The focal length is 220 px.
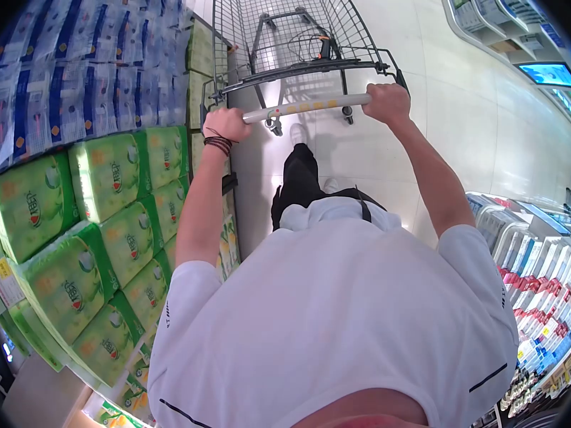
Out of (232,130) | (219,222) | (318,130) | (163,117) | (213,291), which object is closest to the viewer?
(213,291)

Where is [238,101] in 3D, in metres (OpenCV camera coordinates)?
(-0.284, -0.695, 1.203)

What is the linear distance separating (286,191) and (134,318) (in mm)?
684

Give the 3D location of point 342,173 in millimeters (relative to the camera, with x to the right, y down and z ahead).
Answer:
(378, -271, 1400)

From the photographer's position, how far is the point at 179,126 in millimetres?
733

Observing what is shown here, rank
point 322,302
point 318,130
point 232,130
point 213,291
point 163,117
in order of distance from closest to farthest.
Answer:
1. point 322,302
2. point 213,291
3. point 232,130
4. point 163,117
5. point 318,130

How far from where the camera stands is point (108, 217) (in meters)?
0.44

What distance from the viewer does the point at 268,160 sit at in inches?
57.27

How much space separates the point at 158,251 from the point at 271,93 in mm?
1136

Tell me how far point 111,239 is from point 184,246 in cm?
30.1

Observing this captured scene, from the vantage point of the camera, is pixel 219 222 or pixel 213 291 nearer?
pixel 213 291

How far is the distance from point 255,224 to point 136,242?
3.856ft

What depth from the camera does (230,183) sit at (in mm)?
1448

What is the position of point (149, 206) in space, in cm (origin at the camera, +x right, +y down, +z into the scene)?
(-44.1, -2.9, 61.9)

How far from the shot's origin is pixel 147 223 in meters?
0.60

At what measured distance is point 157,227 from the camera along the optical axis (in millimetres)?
664

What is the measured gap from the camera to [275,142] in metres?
1.40

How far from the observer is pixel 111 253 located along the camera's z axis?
1.436ft

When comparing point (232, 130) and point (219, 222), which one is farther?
point (232, 130)

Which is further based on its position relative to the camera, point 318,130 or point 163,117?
point 318,130

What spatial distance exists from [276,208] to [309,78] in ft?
3.33

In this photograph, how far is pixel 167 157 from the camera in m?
0.69

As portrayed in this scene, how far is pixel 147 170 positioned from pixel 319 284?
2.065 ft
